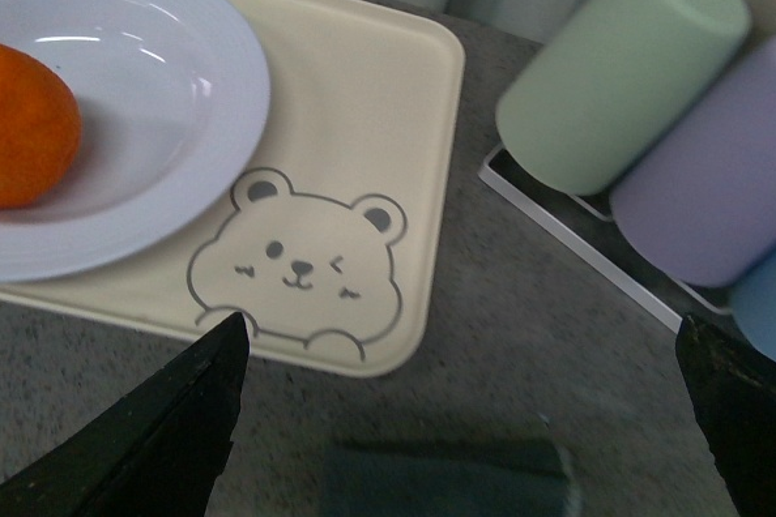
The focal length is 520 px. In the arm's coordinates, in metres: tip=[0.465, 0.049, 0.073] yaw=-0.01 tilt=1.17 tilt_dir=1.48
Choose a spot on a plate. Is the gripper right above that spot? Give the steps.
Plate: at (162, 63)
Going straight down, the gripper lands at: (350, 476)
Gap right in the picture ≈ -0.146 m
Gap up in the picture ≈ 0.238 m
Picture right, in the arm's axes = (cos(yaw), sin(yaw)) = (cos(-0.01), sin(-0.01)) = (1.000, -0.010)
Picture up, in the arm's axes = (-sin(yaw), cos(yaw)) = (0.010, 1.000)
Move = gap right × picture right + gap up × picture up = -0.146 × (1.000, -0.010) + 0.238 × (0.010, 1.000) = (-0.144, 0.239) m
Target = tip + move = (0.465, 0.049) + (-0.144, 0.239) = (0.321, 0.288) m
Length of the move = √((-0.144)² + 0.239²) = 0.279 m
Lined up (within 0.02 m)? 0.279 ≥ 0.02, so no
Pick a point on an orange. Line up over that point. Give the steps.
Orange: at (34, 111)
Going straight down, the gripper lands at: (350, 476)
Gap right in the picture ≈ -0.164 m
Gap up in the picture ≈ 0.134 m
Picture right, in the arm's axes = (cos(yaw), sin(yaw)) = (cos(-0.01), sin(-0.01)) = (1.000, -0.010)
Picture up, in the arm's axes = (-sin(yaw), cos(yaw)) = (0.010, 1.000)
Move = gap right × picture right + gap up × picture up = -0.164 × (1.000, -0.010) + 0.134 × (0.010, 1.000) = (-0.163, 0.136) m
Target = tip + move = (0.465, 0.049) + (-0.163, 0.136) = (0.302, 0.185) m
Length of the move = √((-0.163)² + 0.136²) = 0.212 m
Lined up before moving (within 0.02 m)? 0.212 ≥ 0.02, so no
